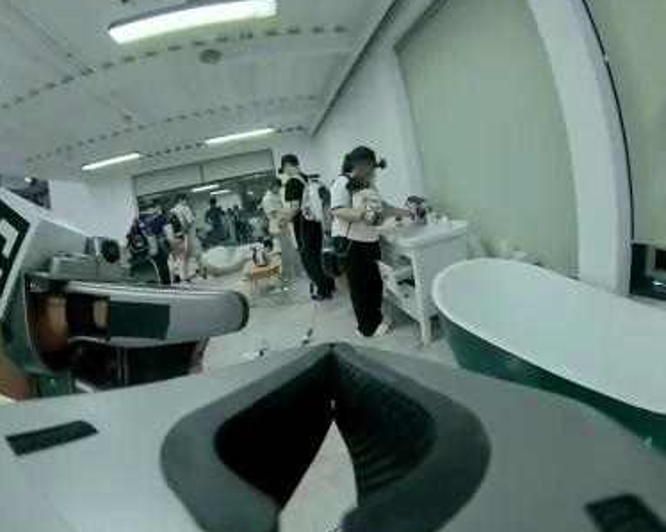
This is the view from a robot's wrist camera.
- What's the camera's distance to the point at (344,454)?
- 118.5 centimetres
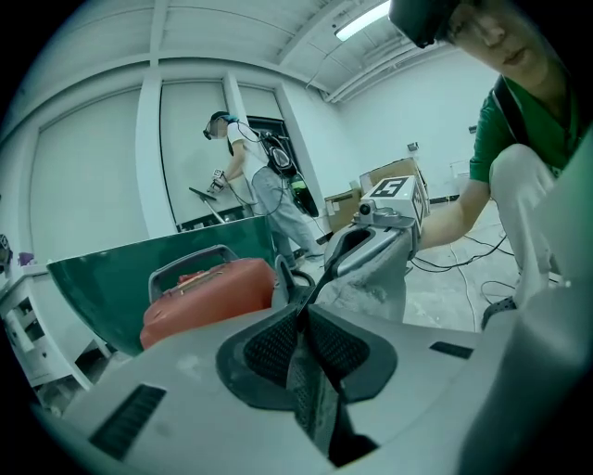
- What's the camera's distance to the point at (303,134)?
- 166.5 centimetres
